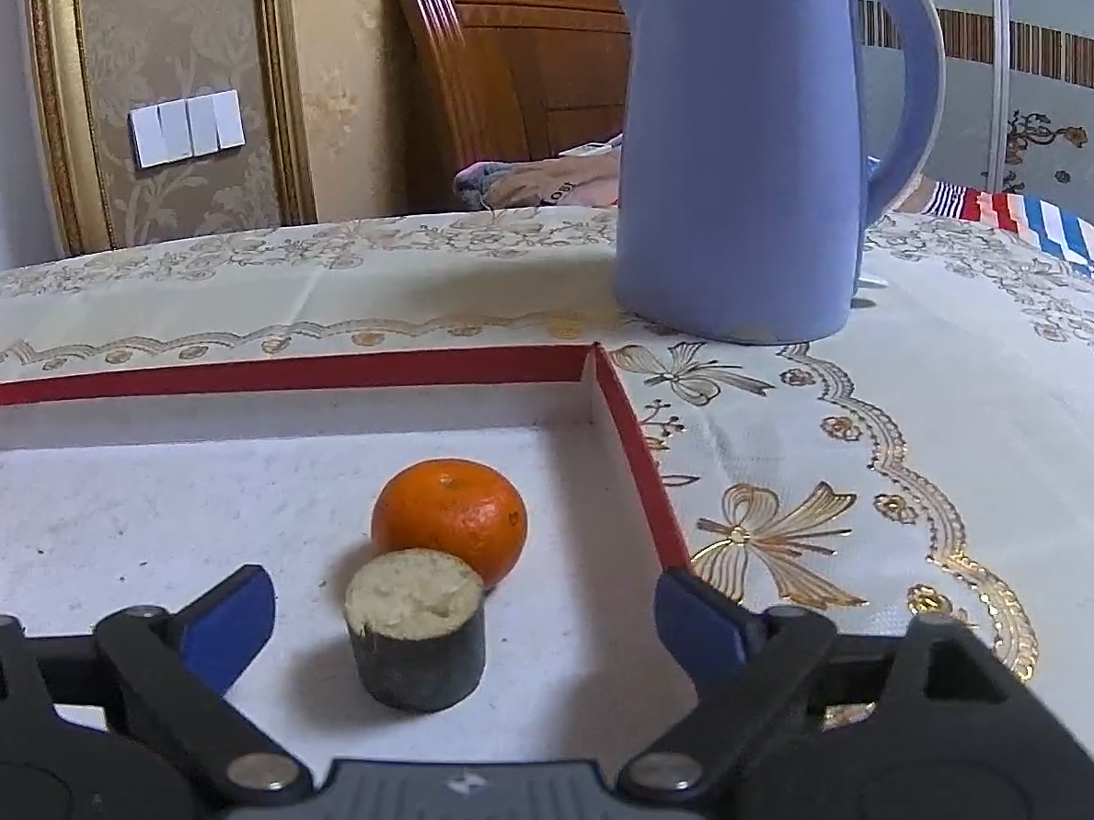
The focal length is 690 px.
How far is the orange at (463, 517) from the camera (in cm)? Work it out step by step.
Real span ≈ 4.3 cm
Edge pixels: (381, 490), (525, 539)
Span in the image = √((525 − 381)² + (539 − 490)²) = 152 px
Distance from the camera = focal length × real span / span in the image = 690 × 4.3 / 152 = 19.5 cm
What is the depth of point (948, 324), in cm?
35.2
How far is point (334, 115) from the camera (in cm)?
111.0
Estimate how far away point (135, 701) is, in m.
0.07
